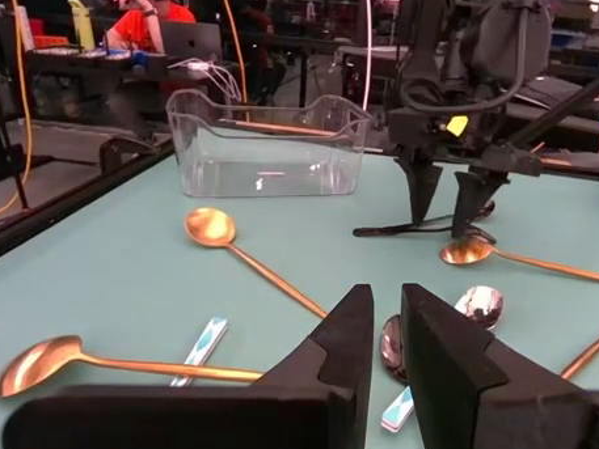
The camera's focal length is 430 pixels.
the spot at pixel (222, 250) depth from viewpoint = 456 millimetres
depth at the spot at pixel (60, 142) = 3625 millimetres
camera depth of the spot at pixel (119, 166) = 627 millimetres
real distance the spot at pixel (222, 250) to the spot at pixel (119, 166) = 266 millimetres
the spot at pixel (215, 123) distance from viewpoint = 584 millimetres
estimated depth of the spot at pixel (92, 45) = 2531 millimetres
